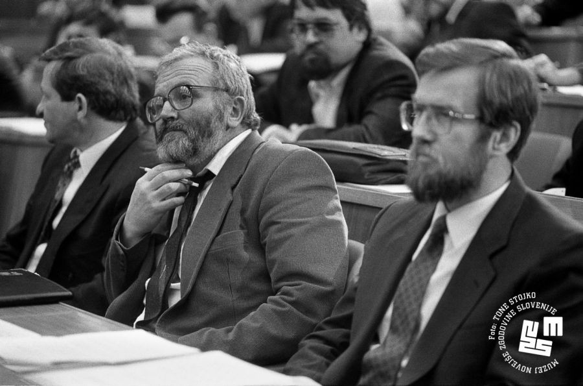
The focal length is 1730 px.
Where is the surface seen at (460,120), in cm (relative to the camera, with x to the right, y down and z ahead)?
(32, -14, 324)

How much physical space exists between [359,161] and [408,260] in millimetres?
2323

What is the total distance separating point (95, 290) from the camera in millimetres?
5422

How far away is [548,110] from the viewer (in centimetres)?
806

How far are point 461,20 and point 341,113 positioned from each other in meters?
1.49

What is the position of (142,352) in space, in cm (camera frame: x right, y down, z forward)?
(-28, 30, 324)

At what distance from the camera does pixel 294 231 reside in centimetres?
417

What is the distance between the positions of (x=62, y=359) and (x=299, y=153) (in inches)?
58.7

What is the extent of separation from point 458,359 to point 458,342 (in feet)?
0.10

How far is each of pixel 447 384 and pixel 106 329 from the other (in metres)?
0.97

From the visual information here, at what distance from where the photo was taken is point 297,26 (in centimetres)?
820

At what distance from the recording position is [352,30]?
25.9 feet

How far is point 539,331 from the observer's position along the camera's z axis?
3.04 metres

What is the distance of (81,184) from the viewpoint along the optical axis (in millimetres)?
6082

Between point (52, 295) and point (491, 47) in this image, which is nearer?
point (491, 47)

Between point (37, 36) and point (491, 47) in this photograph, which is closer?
point (491, 47)

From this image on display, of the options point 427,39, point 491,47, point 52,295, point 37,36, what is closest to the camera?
point 491,47

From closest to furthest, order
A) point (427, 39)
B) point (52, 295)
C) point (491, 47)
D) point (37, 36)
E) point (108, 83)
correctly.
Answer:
point (491, 47) → point (52, 295) → point (108, 83) → point (427, 39) → point (37, 36)

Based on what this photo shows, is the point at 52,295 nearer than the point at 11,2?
Yes

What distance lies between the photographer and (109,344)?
3.34m

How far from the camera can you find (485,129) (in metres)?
3.25

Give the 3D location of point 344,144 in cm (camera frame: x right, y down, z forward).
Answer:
(18, -16, 595)

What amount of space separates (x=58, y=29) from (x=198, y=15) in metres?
1.24
